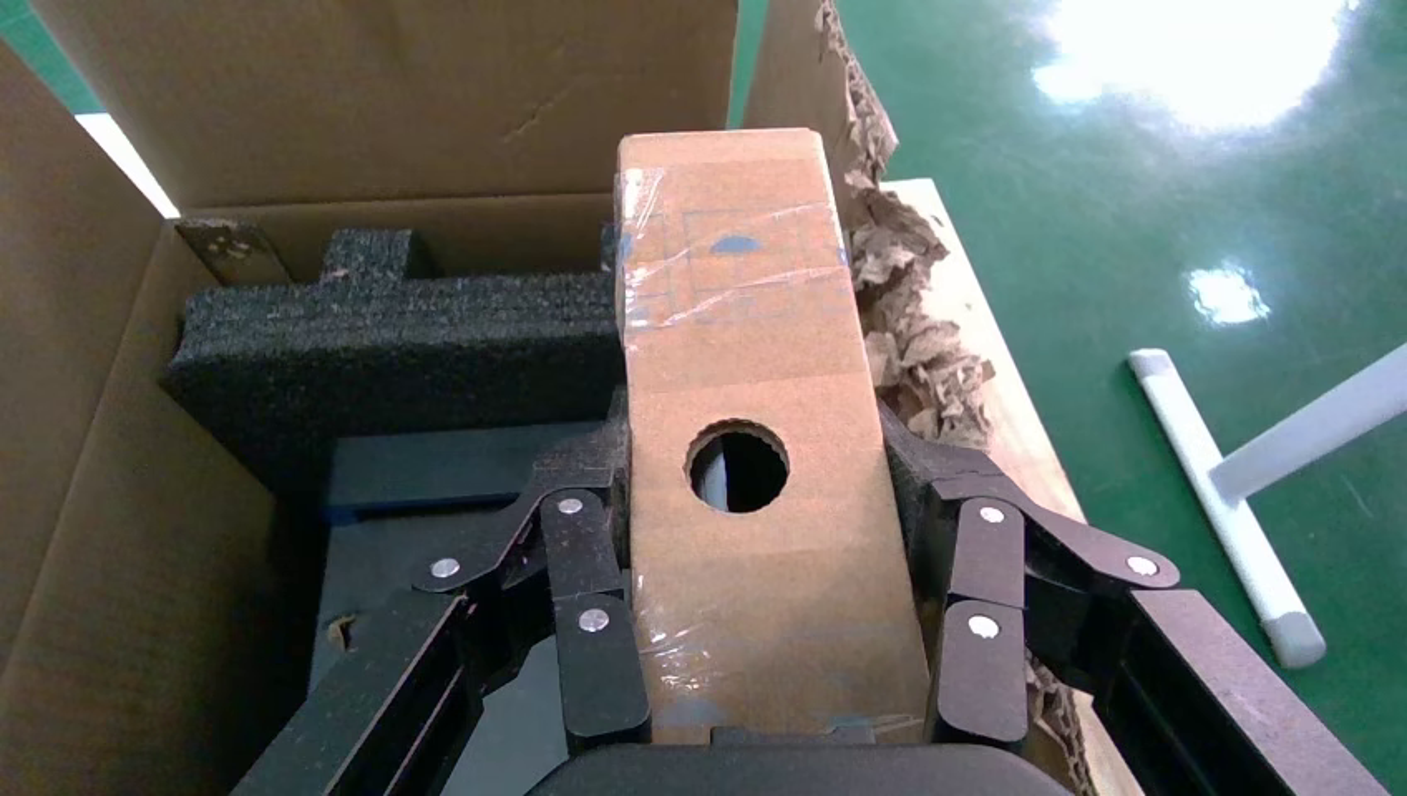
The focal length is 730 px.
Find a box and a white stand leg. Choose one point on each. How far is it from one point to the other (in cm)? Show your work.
Box: at (319, 116), depth: about 31.6 cm
White stand leg: at (1286, 622), depth: about 88.9 cm
Offset across the image: about 97.3 cm
Depth offset = 88.9 - 31.6 = 57.3 cm
Distance = sqrt(offset across the image^2 + depth offset^2) = sqrt(97.3^2 + 57.3^2) = 112.9 cm
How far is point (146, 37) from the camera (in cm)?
27.6
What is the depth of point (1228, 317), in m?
1.17
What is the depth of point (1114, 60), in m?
1.44
